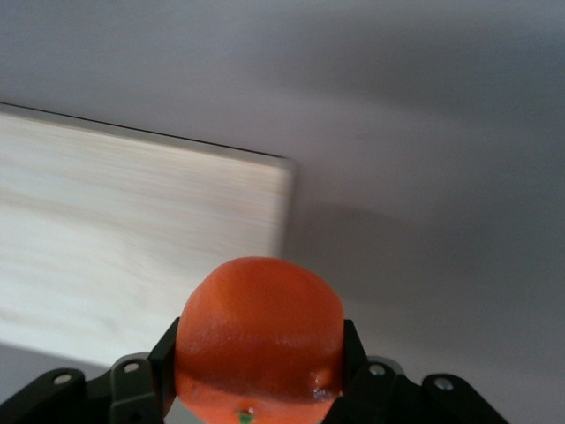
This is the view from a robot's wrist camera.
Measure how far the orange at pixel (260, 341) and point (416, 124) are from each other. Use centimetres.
13.8 centimetres
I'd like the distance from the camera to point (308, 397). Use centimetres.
12.1 centimetres
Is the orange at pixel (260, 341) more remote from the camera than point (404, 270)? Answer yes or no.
no
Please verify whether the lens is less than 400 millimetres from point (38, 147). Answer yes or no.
yes
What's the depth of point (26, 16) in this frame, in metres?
0.181 metres
